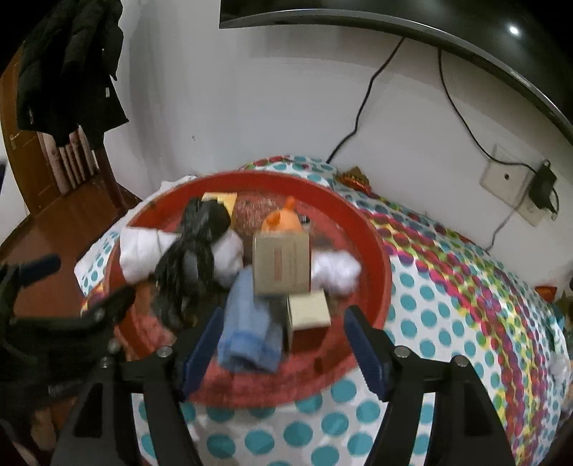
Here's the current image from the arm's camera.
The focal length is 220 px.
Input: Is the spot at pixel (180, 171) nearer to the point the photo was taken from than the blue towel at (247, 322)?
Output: No
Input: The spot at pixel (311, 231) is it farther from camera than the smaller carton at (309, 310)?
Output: Yes
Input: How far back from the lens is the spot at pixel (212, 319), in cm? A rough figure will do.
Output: 9 centimeters
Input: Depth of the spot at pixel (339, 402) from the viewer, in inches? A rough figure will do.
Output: 6 inches
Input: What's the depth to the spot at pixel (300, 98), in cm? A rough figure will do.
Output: 36 centimeters
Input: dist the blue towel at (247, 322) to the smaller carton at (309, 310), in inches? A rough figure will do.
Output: 2 inches
